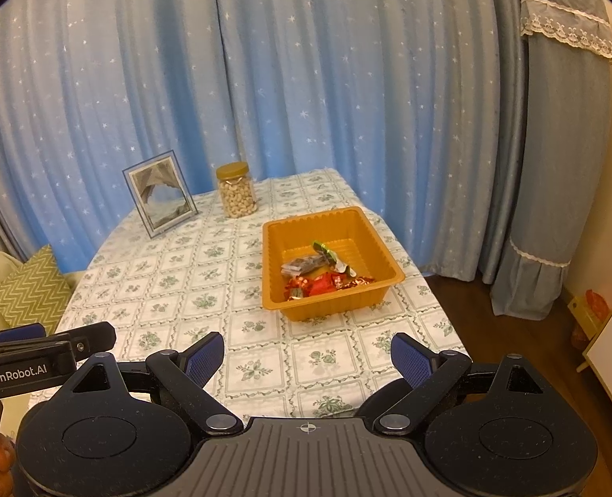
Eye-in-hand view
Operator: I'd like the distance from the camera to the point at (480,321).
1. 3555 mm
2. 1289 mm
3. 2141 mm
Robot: 2
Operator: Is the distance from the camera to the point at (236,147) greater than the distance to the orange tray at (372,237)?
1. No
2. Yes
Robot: 2
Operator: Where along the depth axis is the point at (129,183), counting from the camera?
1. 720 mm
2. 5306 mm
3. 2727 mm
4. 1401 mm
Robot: 1
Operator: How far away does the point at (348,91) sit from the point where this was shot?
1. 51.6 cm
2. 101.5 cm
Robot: 2
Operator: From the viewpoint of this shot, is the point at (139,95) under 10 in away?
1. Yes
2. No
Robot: 2
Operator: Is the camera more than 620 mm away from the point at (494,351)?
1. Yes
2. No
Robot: 1
